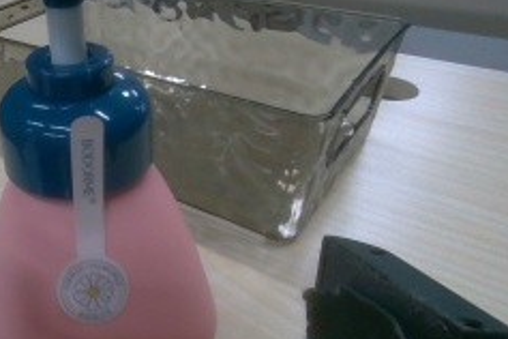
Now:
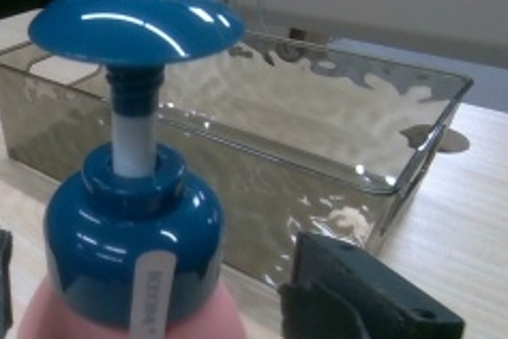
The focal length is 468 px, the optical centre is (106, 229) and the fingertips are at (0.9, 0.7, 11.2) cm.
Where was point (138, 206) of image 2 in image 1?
[74, 90]
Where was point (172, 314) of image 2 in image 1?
[108, 184]
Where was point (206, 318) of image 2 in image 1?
[141, 195]
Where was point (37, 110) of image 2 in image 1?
[6, 74]
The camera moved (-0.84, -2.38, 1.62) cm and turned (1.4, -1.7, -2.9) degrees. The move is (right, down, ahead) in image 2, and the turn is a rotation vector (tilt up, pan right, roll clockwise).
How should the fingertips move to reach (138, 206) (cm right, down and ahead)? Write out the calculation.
Same point in image 1: (74, 90)
Lens distortion: small
With the camera's turn undone = (74, 90) rotated by (-1.4, 1.7, 2.9) degrees = (95, 101)
Parallax in y = 101 - 206 = -105 px
Pixels from centre = 101 - 229 = -128 px
Depth = (focal length * move down - pixels from centre * move ahead) / parallax = (468 * (-2.38) - (-128) * 1.62) / (-105) = (-1113.84 - (-207.36)) / (-105) = -906.48 / (-105) = 8.6 cm
Right of the camera = (x - centre x) * depth / focal length = (138 - 106) * 8.6 / 468 = 0.6 cm
Down from the camera = (y - centre y) * depth / focal length = (206 - 229) * 8.6 / 468 = -0.4 cm
Offset = (right, down, depth) - fingertips = (0.6, -0.4, 8.6) - (0.9, 0.7, 11.2) = (-0.3, -1.1, -2.6) cm
Between the fingers? no
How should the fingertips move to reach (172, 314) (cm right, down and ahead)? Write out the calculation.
Same point in image 1: (108, 184)
Lens distortion: small
With the camera's turn undone = (108, 184) rotated by (-1.4, 1.7, 2.9) degrees = (124, 196)
Parallax in y = 196 - 314 = -118 px
Pixels from centre = 196 - 229 = -33 px
Depth = (focal length * move down - pixels from centre * move ahead) / parallax = (468 * (-2.38) - (-33) * 1.62) / (-118) = (-1113.84 - (-53.46)) / (-118) = -1060.38 / (-118) = 9.0 cm
Right of the camera = (x - centre x) * depth / focal length = (172 - 106) * 9.0 / 468 = 1.3 cm
Down from the camera = (y - centre y) * depth / focal length = (314 - 229) * 9.0 / 468 = 1.6 cm
Offset = (right, down, depth) - fingertips = (1.3, 1.6, 9.0) - (0.9, 0.7, 11.2) = (0.4, 0.9, -2.2) cm
Between the fingers? yes
